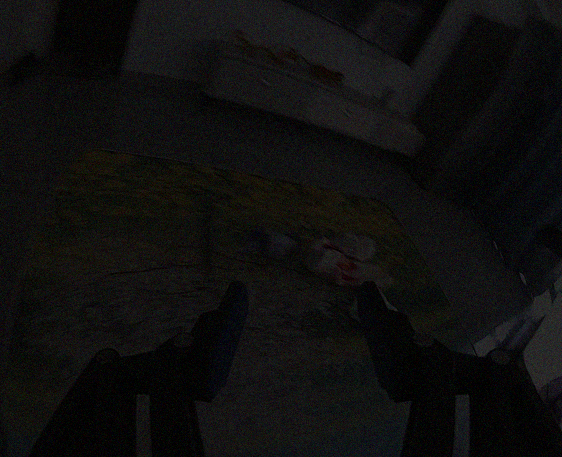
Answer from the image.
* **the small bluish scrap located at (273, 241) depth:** 0.31 m
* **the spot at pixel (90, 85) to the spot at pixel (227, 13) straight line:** 0.99 m
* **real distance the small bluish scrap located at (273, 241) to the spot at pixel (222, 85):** 1.43 m
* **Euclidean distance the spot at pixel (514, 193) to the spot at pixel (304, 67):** 2.25 m
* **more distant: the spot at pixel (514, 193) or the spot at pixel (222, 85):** The spot at pixel (514, 193)
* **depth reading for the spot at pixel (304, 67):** 1.65 m
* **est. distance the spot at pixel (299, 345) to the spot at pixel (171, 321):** 0.13 m
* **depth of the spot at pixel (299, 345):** 0.27 m
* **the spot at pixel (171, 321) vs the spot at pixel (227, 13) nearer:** The spot at pixel (171, 321)
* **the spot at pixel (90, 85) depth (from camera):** 1.28 m
